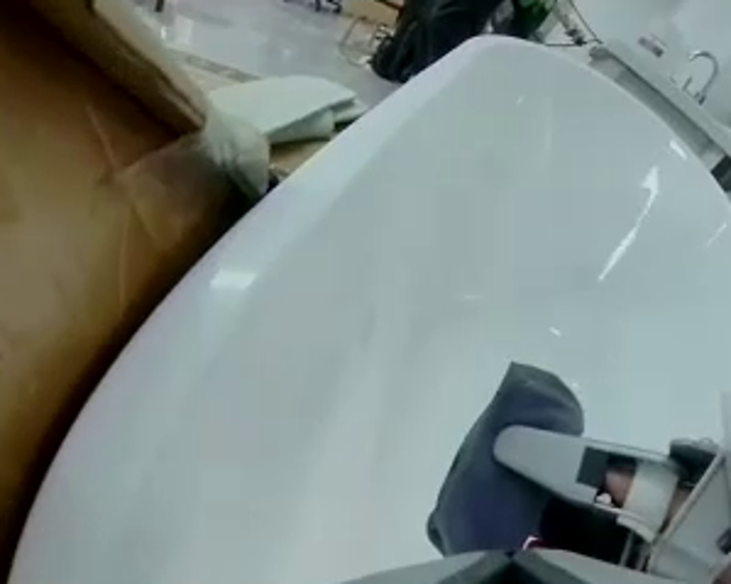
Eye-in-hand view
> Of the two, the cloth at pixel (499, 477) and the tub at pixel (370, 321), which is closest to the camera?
the cloth
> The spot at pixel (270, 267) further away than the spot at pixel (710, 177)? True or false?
false
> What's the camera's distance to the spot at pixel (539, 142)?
73.2 cm
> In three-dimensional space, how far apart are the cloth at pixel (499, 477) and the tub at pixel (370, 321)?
30.8 cm
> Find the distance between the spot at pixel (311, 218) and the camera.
21.0 cm
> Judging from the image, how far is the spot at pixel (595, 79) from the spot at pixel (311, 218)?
84.6 cm
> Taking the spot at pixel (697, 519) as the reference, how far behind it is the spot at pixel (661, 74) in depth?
66.6 cm
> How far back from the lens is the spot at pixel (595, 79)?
70.5 cm
